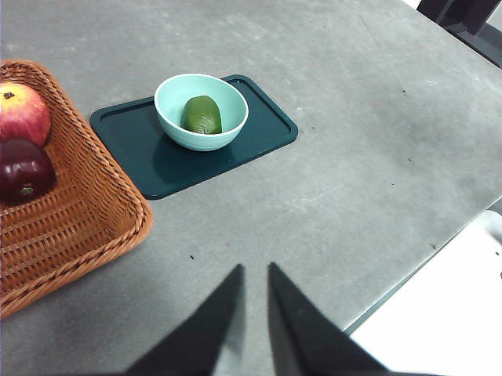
Q: Which way, right or left, should you tell someone standing in front of the camera and facing it to turn so the bowl located at [173, 93] is straight ahead?
A: Right
Q: Would pulling the wicker basket located at [60, 235] to the left bring it closer to the centre of the photo?
A: No
Q: Which side edge of the frame is the wicker basket located at [60, 235] closest to: right or left?
A: Left
